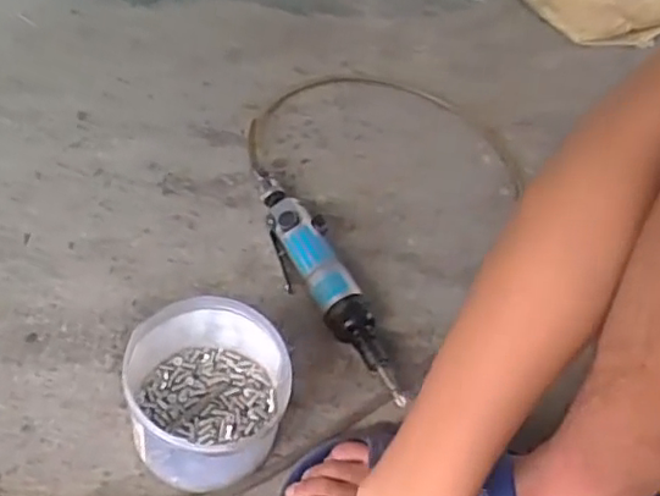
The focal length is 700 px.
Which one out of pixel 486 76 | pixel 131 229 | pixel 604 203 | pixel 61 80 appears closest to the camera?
pixel 604 203

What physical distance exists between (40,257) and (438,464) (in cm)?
41.9

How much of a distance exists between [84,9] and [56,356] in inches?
20.40

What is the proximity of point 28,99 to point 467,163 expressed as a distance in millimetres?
498

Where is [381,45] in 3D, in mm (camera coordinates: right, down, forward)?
(66, -263, 913)

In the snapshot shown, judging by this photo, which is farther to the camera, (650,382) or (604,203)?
(604,203)

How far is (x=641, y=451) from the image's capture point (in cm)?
37.2

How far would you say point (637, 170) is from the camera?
0.360m

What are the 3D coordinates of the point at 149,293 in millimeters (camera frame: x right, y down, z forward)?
(-161, 41, 619)

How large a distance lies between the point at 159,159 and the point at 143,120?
0.223ft

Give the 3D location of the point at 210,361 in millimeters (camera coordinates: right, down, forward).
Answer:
(-97, 90, 566)

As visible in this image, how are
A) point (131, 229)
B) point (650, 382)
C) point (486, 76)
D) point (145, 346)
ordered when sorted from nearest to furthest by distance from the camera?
1. point (650, 382)
2. point (145, 346)
3. point (131, 229)
4. point (486, 76)

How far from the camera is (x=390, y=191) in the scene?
748mm

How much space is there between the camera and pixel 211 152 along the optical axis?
74.1 cm

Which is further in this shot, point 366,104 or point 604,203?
point 366,104

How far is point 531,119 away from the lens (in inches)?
33.51

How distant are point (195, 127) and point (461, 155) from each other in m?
0.300

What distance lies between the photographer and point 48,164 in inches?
27.75

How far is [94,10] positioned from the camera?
0.880 meters

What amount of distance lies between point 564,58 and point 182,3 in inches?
20.18

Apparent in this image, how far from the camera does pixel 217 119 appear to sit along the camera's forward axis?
0.776m

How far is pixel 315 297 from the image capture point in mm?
631

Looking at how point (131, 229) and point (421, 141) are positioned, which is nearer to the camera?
point (131, 229)
